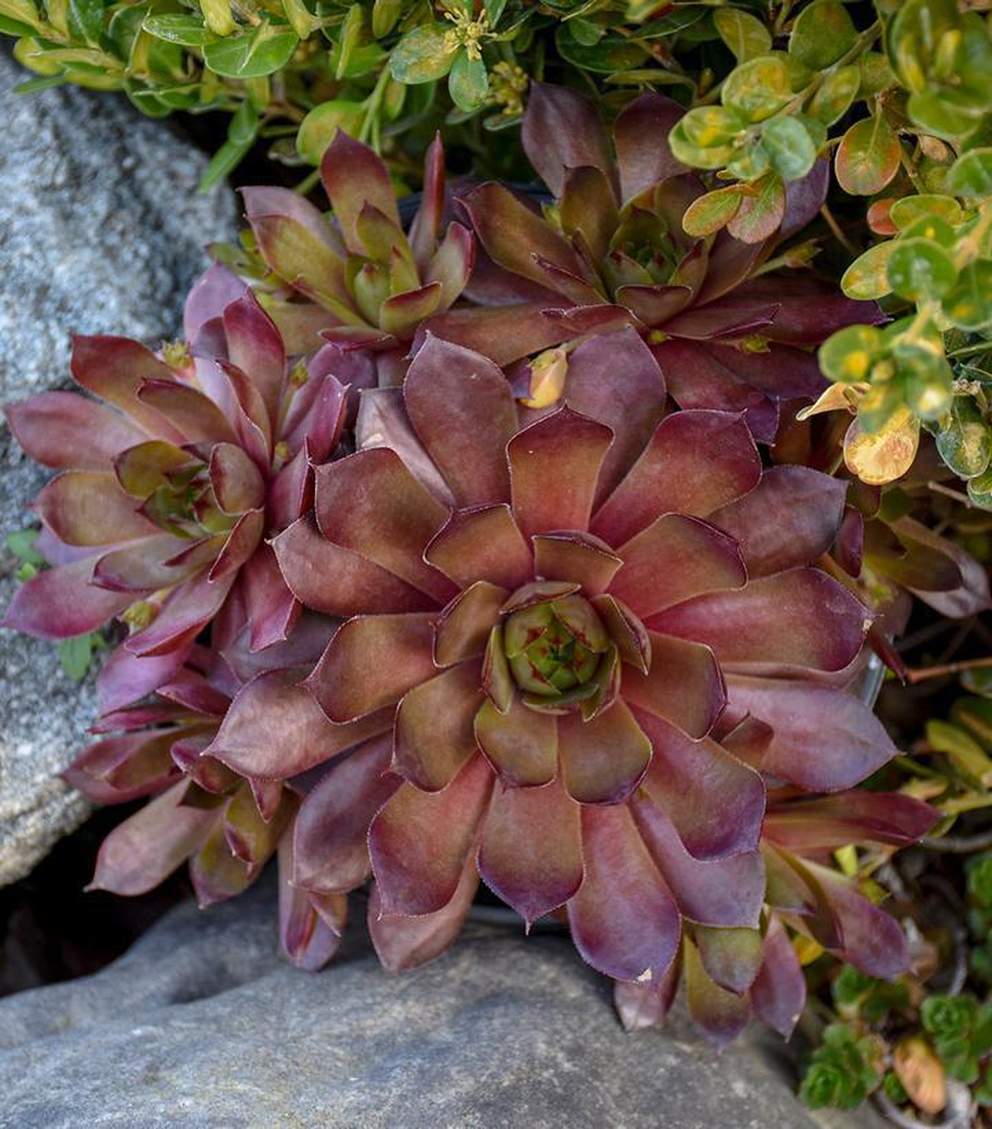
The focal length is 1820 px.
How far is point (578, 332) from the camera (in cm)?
38.2
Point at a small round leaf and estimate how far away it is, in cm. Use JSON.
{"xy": [867, 157], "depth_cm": 35.1}
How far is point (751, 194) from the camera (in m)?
0.353
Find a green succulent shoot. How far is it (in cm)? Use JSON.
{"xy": [842, 1069], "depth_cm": 43.8}
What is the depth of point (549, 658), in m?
0.379
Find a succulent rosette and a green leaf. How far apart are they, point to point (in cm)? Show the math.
Succulent rosette: pixel (577, 681), depth ~ 37.9 cm
Green leaf: pixel (252, 52), depth ~ 37.5 cm
Difference across the image ~ 14.6 cm
Depth difference = 37.9 - 37.5 = 0.4 cm
Straight-line distance = sqrt(difference across the image**2 + depth difference**2) = sqrt(14.6**2 + 0.4**2) = 14.6 cm
